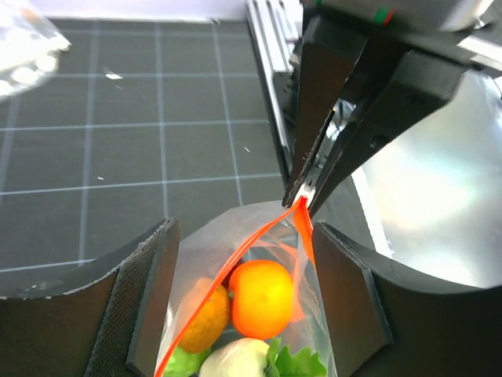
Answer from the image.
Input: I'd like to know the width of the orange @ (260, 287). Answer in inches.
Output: 2.2 inches
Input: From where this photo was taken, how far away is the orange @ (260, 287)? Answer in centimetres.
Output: 28.0 centimetres
